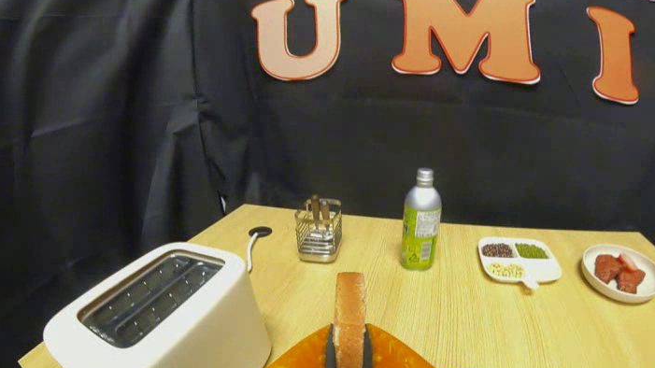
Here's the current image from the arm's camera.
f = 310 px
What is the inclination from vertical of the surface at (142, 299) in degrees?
87
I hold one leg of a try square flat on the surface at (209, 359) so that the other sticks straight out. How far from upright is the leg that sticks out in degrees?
89
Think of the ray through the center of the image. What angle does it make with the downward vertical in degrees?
72
